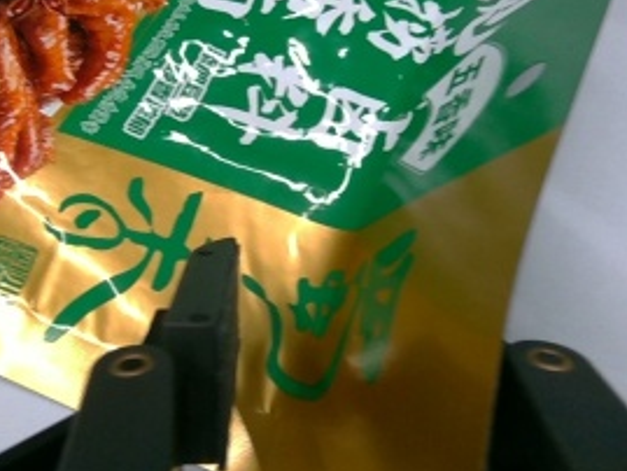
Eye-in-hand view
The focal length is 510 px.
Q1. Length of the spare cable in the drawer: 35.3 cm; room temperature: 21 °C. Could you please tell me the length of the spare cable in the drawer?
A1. 35.3 cm

Q2. how far between the pouch at (297,103) and the spot at (29,355)
[meters]
A2. Approx. 0.090 m.

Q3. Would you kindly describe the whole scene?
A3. A shiny food package with Chinese writing and a picture of reddish-brown food lies on a pale, plain surface. Two black gripper fingers reach in from the bottom of the view, one over the package and the other near its right edge.

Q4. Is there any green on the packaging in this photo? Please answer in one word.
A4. Yes

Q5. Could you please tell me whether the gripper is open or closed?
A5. The gripper is open, with a gap between its two black fingers.

